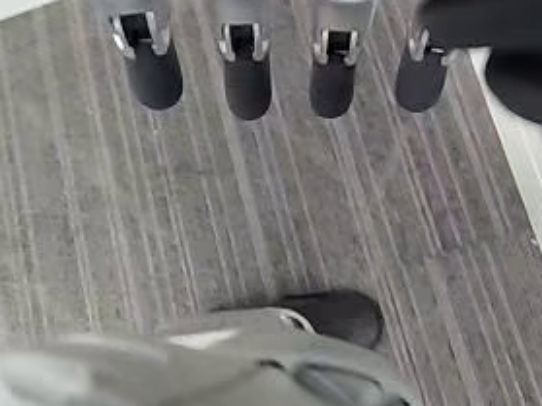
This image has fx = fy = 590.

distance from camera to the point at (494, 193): 56 centimeters
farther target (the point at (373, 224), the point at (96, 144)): the point at (96, 144)
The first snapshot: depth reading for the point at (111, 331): 65 centimeters
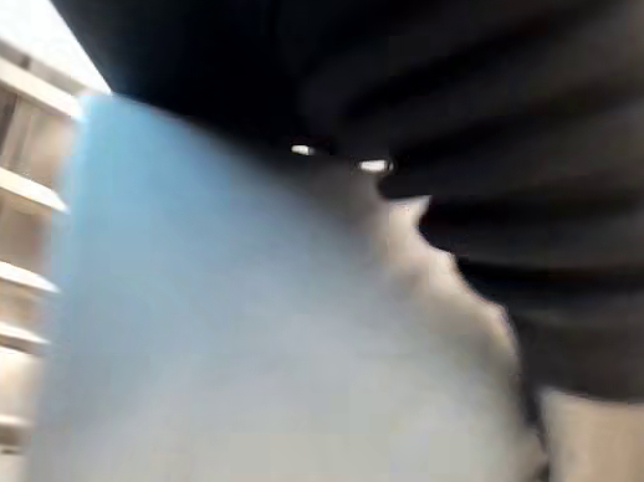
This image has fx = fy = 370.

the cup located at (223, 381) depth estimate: 7 centimeters
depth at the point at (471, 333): 10 centimeters
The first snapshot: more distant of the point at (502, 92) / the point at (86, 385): the point at (86, 385)
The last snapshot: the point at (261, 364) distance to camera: 7 centimeters
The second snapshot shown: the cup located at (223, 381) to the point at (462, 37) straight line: 7 centimeters
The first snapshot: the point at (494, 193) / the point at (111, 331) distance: 41 centimeters
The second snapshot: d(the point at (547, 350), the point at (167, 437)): 8 centimeters
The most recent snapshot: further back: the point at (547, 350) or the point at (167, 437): the point at (547, 350)
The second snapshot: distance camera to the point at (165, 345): 8 centimeters
